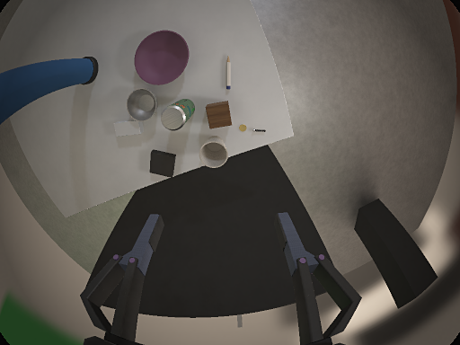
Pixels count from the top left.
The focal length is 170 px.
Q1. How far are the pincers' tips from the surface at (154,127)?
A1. The surface at (154,127) is 16.1 in away.

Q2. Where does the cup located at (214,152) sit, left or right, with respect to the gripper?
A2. Left.

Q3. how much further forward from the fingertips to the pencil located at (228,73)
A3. 13.7 in more.

